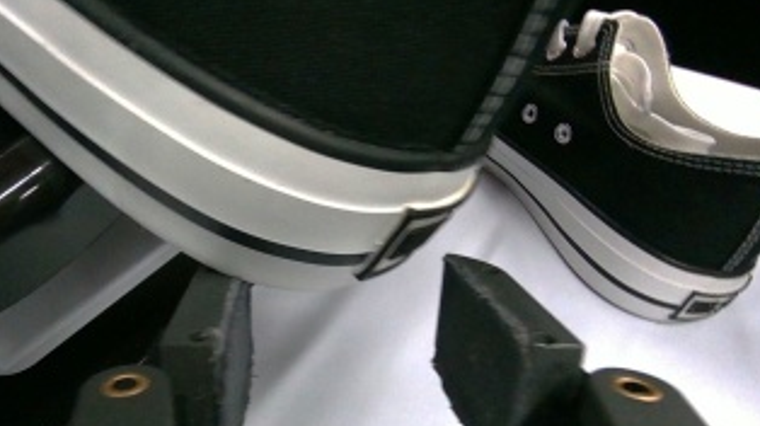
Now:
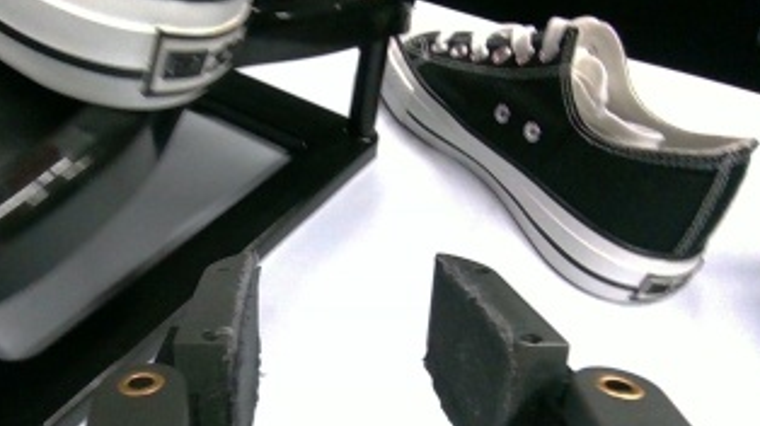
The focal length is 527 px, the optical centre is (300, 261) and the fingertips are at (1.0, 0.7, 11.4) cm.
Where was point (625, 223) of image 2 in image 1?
[669, 236]
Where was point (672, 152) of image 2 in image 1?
[727, 158]
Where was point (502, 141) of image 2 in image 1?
[530, 145]
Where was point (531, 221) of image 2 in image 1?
[561, 232]
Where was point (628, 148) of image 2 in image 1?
[675, 153]
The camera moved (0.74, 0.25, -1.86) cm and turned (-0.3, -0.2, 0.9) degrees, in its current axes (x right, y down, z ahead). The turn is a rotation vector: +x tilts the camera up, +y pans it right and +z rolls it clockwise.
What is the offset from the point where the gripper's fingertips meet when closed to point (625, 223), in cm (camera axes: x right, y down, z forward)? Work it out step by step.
In image 1: (669, 236)
Lens distortion: small
With the camera's turn undone = (669, 236) rotated by (0.3, 0.2, -0.9) degrees = (671, 227)
Shift in x = 671 - 625 = 46 px
Pixels from centre = 671 - 300 = 371 px
Depth = (focal length · move right - pixels from centre · move ahead) / shift = (527 · 0.74 - 371 · (-1.86)) / 46 = (389.98 - (-690.06)) / 46 = 1080.04 / 46 = 23.5 cm
Right of the camera = (x - centre x) · depth / focal length = (625 - 300) · 23.5 / 527 = 14.5 cm
Down from the camera = (y - centre y) · depth / focal length = (223 - 261) · 23.5 / 527 = -1.7 cm
From the fingertips = (right, down, depth) - fingertips = (14.5, -1.7, 23.5) - (1.0, 0.7, 11.4) = (13.5, -2.4, 12.1) cm
Would the fingertips close on that exact spot? no
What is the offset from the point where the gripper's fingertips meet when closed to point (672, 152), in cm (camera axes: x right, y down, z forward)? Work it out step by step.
In image 1: (727, 158)
Lens distortion: small
With the camera's turn undone = (727, 158) rotated by (0.3, 0.2, -0.9) degrees = (729, 148)
Shift in x = 729 - 672 = 57 px
Pixels from centre = 729 - 300 = 429 px
Depth = (focal length · move right - pixels from centre · move ahead) / shift = (527 · 0.74 - 429 · (-1.86)) / 57 = (389.98 - (-797.94)) / 57 = 1187.92 / 57 = 20.8 cm
Right of the camera ≈ 14.8 cm
Down from the camera ≈ -4.4 cm
From the fingertips = (right, down, depth) - fingertips = (14.8, -4.4, 20.8) - (1.0, 0.7, 11.4) = (13.8, -5.1, 9.4) cm
Would the fingertips close on that exact spot? no
